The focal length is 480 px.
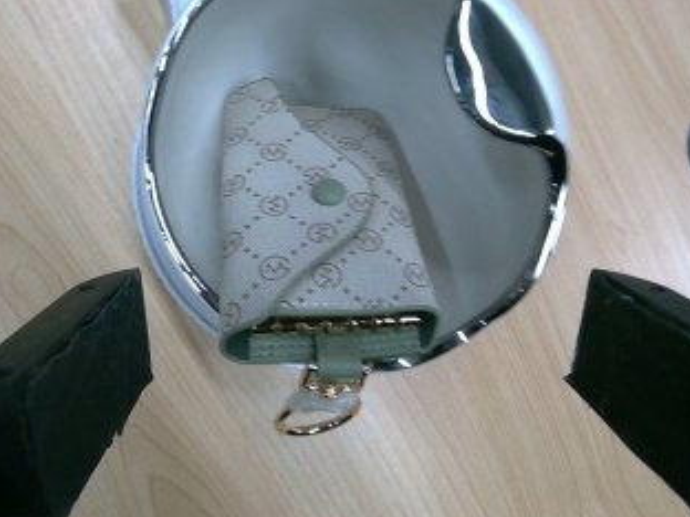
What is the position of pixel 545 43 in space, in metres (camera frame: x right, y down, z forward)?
(0.113, -0.122, 0.276)

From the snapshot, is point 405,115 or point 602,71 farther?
point 602,71

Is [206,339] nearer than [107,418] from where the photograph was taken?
No

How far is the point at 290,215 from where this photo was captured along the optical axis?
14.3 centimetres

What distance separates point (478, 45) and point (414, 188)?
70mm

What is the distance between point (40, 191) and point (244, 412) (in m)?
0.129

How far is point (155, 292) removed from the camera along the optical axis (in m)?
0.206

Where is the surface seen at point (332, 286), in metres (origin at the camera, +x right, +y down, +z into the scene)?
(-0.004, 0.008, 0.135)

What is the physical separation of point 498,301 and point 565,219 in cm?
15.4

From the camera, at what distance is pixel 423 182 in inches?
7.33

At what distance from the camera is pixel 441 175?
0.180m

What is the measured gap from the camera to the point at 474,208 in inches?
6.67

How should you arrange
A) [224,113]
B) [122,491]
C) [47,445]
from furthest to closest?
[122,491] → [224,113] → [47,445]

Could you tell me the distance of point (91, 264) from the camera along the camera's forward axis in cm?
19.8

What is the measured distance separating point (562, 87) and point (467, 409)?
0.188 m

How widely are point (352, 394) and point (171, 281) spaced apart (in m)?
0.096

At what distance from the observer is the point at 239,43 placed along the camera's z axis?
16.5 cm

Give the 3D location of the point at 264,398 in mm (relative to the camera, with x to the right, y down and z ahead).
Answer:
(-37, 65, 220)

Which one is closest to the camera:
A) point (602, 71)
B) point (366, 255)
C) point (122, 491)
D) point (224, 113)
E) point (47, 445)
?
point (47, 445)

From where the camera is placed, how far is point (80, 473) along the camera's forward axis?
67 mm

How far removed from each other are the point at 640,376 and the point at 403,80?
0.134 meters

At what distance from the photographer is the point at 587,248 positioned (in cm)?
28.2
